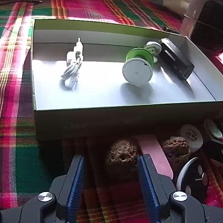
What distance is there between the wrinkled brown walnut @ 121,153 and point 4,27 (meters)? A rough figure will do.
0.25 m

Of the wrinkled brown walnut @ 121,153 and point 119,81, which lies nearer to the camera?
the wrinkled brown walnut @ 121,153

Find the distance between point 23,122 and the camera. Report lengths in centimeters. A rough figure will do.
15 cm

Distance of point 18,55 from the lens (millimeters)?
201 mm

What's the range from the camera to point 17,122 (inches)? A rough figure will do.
6 in

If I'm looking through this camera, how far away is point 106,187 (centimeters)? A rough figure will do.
13 cm

